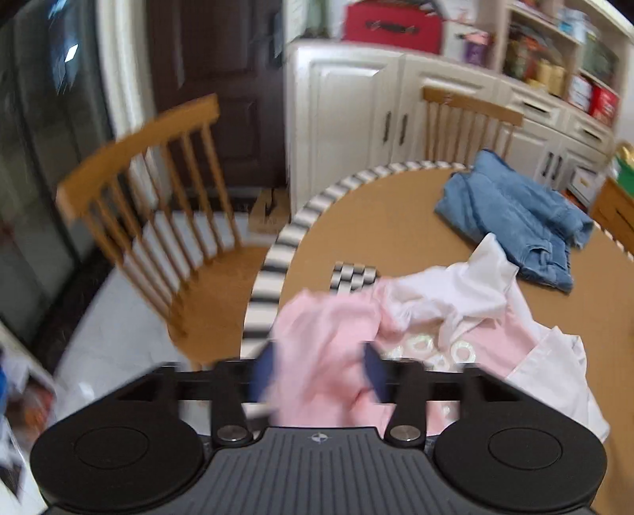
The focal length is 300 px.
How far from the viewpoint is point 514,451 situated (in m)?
0.046

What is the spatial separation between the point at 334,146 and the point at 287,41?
1.892 ft

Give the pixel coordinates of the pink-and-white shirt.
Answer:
(337, 329)

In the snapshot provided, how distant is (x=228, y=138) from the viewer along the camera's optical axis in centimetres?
165.4

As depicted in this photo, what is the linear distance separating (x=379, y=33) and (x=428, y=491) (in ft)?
4.214

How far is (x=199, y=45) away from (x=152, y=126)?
4.359 ft

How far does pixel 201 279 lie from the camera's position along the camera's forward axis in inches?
30.16

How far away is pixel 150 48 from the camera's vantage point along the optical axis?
47.59 inches

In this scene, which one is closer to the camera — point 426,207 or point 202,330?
point 426,207

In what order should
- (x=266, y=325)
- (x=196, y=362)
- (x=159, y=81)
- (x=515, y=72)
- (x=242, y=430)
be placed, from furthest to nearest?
(x=159, y=81)
(x=515, y=72)
(x=196, y=362)
(x=266, y=325)
(x=242, y=430)

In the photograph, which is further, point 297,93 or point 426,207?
point 297,93

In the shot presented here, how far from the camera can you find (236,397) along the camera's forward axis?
0.077m

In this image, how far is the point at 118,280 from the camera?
136.0 centimetres

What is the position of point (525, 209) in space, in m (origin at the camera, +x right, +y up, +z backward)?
(0.412, 0.132, -0.479)

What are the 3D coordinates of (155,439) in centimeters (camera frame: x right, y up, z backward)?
(-3.6, -3.7, -5.1)

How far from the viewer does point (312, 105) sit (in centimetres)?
105.6

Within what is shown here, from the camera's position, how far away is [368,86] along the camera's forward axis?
982mm

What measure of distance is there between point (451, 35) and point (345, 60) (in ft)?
1.578
